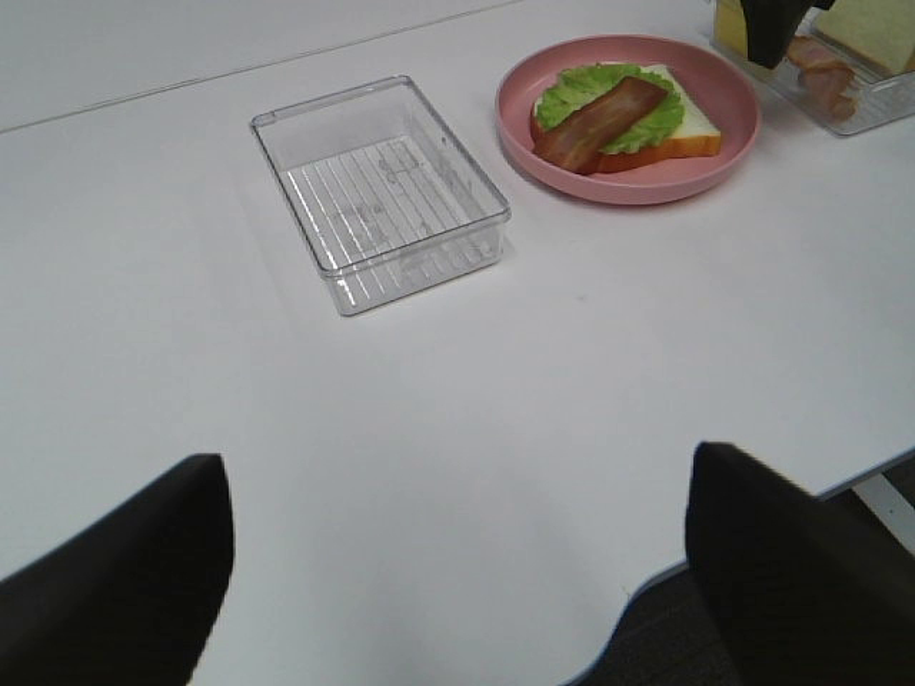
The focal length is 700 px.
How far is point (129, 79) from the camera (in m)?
0.675
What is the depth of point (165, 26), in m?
0.743
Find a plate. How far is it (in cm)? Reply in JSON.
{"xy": [719, 89], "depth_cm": 59.2}
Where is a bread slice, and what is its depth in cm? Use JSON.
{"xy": [696, 136], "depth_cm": 54.6}
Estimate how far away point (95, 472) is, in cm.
40.0
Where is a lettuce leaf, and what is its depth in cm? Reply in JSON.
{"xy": [579, 85], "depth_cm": 58.9}
